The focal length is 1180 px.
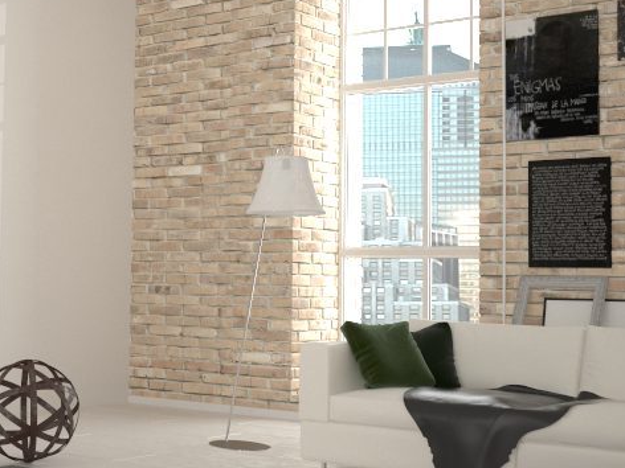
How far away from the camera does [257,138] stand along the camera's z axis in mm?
8938

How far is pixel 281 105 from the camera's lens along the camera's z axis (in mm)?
8820

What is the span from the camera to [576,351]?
6251 mm

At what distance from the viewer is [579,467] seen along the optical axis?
5.37 meters

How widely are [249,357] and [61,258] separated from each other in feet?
5.28

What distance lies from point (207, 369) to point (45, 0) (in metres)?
3.08

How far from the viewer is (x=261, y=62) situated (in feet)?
29.3

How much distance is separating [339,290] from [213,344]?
1059mm

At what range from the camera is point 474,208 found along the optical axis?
8744 millimetres

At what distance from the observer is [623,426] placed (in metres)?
5.30

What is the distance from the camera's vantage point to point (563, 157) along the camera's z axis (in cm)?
769

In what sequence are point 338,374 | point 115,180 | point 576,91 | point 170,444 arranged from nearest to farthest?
1. point 338,374
2. point 170,444
3. point 576,91
4. point 115,180

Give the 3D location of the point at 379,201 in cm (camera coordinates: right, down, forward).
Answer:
(49, -25, 916)

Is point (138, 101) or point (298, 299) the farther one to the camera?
point (138, 101)

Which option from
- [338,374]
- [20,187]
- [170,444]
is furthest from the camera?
[20,187]

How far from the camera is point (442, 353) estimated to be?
6.47 metres

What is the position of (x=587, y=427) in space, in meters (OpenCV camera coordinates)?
(1.17, 0.84, 5.37)

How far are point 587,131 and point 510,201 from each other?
0.65 meters

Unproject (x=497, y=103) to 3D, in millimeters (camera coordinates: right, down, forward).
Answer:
(1181, -852, 7946)

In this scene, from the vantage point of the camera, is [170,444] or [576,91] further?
[576,91]

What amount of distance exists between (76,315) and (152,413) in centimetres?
97

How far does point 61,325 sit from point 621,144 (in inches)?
164
